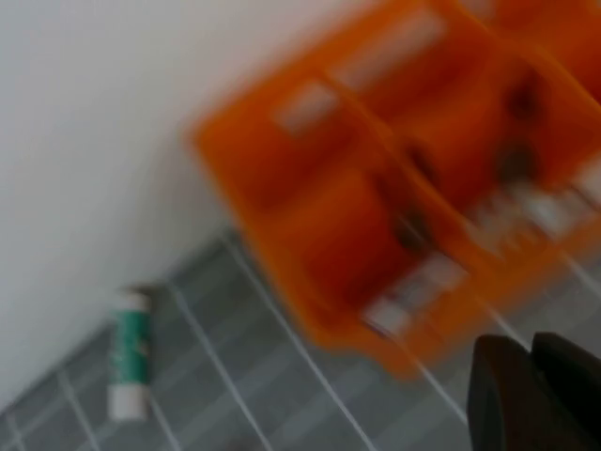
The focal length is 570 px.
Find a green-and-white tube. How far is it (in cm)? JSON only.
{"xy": [128, 389], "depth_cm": 37.3}
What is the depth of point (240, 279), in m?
0.370
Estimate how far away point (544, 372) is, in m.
0.096
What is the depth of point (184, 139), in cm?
30.8
